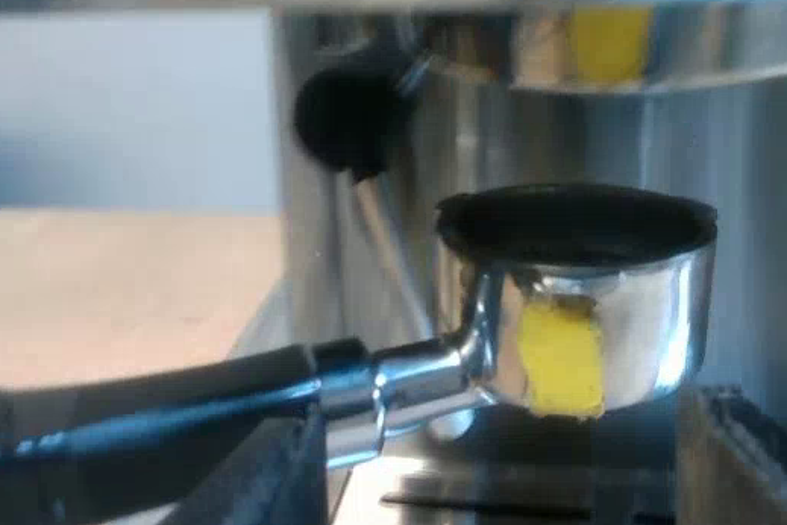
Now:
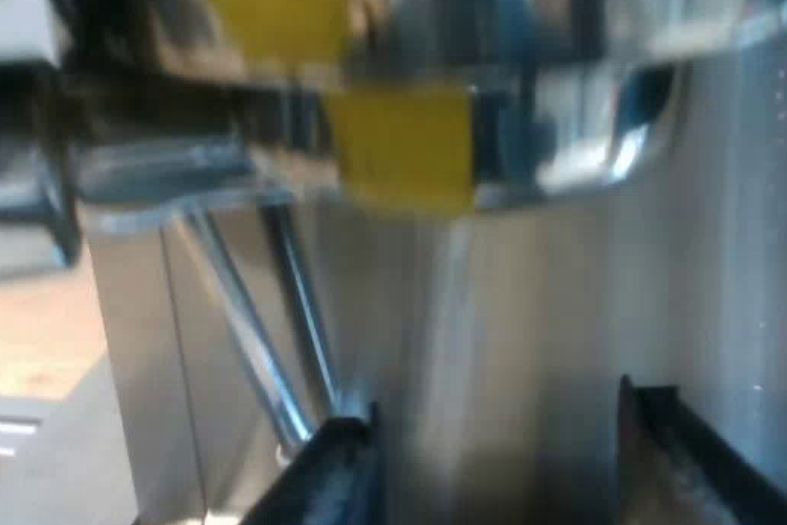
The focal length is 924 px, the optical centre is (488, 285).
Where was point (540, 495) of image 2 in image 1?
[605, 428]
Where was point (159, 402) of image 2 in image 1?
hidden
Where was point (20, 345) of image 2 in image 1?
[104, 359]
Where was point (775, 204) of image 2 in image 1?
[780, 197]
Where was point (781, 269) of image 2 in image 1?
[785, 244]
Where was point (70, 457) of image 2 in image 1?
hidden
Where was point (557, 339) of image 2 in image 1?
hidden
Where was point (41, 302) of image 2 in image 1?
[114, 324]
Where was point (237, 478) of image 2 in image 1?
hidden
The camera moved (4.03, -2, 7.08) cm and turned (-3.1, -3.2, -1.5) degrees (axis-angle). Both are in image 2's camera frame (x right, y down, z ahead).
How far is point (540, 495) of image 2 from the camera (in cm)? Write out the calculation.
In image 1: (605, 428)
Lens distortion: small
Corrected for the turn = (605, 428) rotated by (3.1, 3.2, 1.5) degrees = (654, 382)
Disparity in x = 654 - 540 = 114 px
Pixels from centre = 654 - 488 = 166 px
Depth = (focal length * move right - pixels from centre * move ahead) / disparity = (924 * 4.03 - 166 * 7.08) / 114 = (3723.72 - 1175.28) / 114 = 2548.44 / 114 = 22.4 cm
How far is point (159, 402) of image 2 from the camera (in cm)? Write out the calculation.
In image 1: hidden, so can't triangulate
Depth ≈ 23.5 cm
